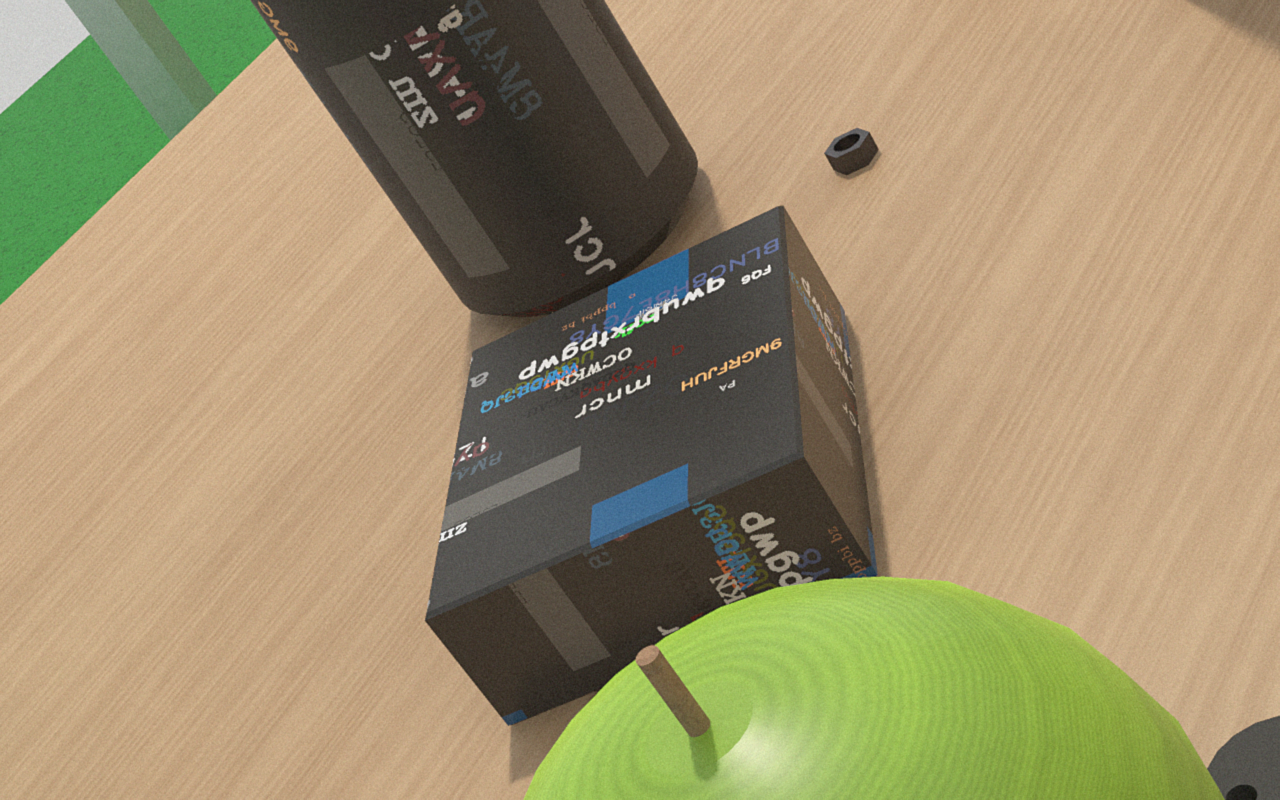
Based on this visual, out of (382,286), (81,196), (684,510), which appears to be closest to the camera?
(684,510)

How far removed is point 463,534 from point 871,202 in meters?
0.129

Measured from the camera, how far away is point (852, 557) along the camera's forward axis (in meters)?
0.313

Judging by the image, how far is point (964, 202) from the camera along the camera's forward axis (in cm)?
39.4

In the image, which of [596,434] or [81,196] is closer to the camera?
[596,434]

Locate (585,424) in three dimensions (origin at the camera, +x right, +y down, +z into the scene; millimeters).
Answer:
(-10, 4, 343)

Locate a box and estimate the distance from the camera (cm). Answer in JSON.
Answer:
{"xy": [649, 467], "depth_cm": 32.1}

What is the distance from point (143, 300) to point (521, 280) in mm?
210

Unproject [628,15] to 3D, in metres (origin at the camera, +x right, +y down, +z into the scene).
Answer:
(-0.003, -0.114, 0.581)

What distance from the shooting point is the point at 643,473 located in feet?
1.053

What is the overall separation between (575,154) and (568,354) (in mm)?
75

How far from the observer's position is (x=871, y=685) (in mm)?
183

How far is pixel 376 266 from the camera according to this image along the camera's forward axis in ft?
1.739

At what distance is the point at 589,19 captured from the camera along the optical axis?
0.428 metres

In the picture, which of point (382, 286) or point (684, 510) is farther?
point (382, 286)

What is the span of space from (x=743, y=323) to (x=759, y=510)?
46 millimetres

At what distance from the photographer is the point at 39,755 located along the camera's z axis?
1.359 feet

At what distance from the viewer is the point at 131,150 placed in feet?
12.997
